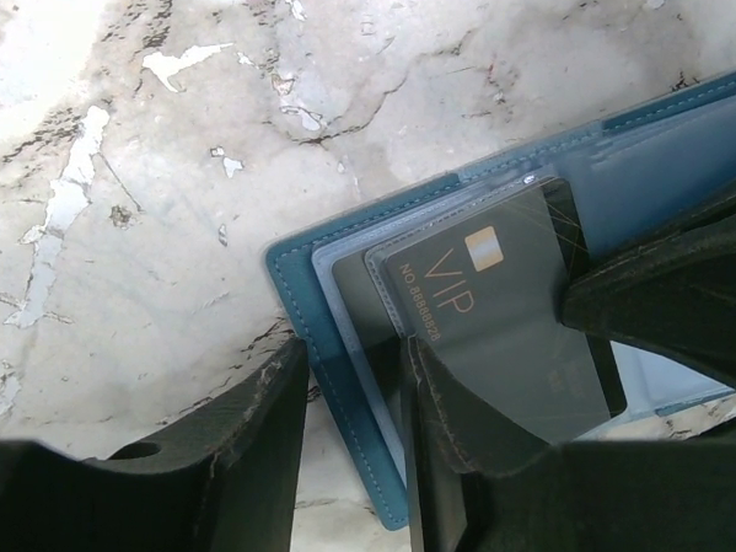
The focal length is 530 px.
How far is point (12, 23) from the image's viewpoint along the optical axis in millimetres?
121

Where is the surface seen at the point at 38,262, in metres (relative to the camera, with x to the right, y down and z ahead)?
(-0.083, -0.003, 0.136)

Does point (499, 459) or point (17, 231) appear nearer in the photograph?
point (499, 459)

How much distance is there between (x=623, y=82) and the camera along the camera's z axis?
0.152m

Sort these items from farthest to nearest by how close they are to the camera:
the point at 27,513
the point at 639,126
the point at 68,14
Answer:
the point at 639,126
the point at 68,14
the point at 27,513

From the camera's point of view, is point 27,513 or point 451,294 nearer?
point 27,513

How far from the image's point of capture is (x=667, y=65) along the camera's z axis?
0.500ft

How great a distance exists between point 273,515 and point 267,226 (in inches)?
3.00

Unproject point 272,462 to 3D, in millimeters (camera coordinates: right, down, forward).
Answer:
(-16, 32, 90)

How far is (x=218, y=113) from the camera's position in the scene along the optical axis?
5.29 inches

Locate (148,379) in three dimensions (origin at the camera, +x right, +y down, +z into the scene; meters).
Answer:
(-0.061, 0.029, 0.150)

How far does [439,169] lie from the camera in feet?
0.487

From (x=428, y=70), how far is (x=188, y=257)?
8.0 centimetres

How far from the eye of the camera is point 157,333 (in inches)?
5.77

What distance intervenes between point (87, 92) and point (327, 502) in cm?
13.6

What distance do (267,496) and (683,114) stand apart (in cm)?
14.1

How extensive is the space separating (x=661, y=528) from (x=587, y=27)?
149mm

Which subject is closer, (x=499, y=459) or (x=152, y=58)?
(x=499, y=459)

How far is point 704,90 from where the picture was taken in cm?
14.3

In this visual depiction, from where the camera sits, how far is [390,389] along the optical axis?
0.156 meters

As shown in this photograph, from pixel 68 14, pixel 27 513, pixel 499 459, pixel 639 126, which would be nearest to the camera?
pixel 27 513

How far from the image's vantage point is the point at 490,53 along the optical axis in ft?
0.468

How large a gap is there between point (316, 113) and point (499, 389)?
9.5 centimetres
